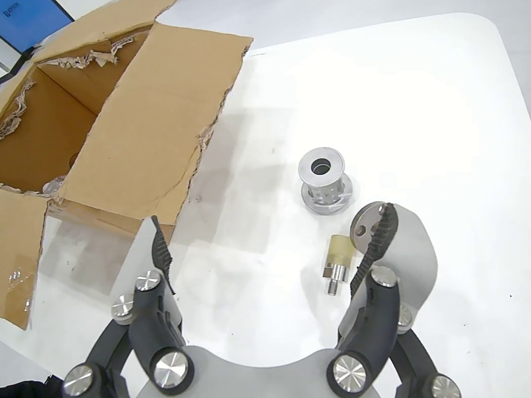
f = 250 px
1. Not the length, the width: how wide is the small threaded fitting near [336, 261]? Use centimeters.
2.5 centimeters.
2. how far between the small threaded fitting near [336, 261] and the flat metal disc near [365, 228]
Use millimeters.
44 millimeters.
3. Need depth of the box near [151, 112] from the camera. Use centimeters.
24.4 centimeters.
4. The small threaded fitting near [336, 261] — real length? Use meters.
0.064 meters.
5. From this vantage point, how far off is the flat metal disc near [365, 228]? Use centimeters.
24.1 centimeters.
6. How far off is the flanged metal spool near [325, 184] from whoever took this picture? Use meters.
0.236 meters.
